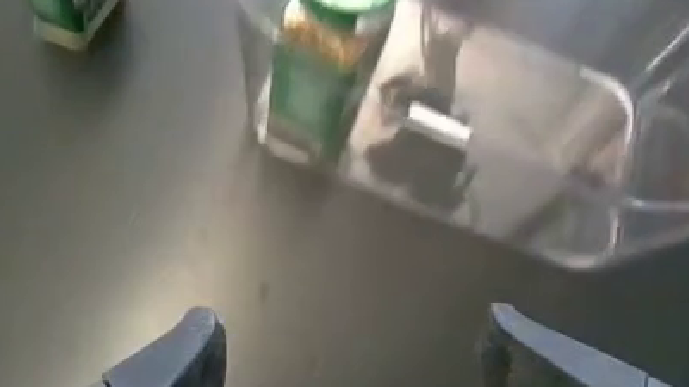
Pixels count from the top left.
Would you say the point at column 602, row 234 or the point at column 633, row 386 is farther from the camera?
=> The point at column 602, row 234.
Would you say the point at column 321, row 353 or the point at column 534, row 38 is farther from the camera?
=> The point at column 534, row 38.
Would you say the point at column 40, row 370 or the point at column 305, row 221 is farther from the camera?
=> The point at column 305, row 221.
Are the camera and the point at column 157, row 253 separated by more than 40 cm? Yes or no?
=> No.
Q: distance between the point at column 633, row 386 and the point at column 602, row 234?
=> 23.9 cm.
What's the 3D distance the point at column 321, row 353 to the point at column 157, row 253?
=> 9.9 cm.
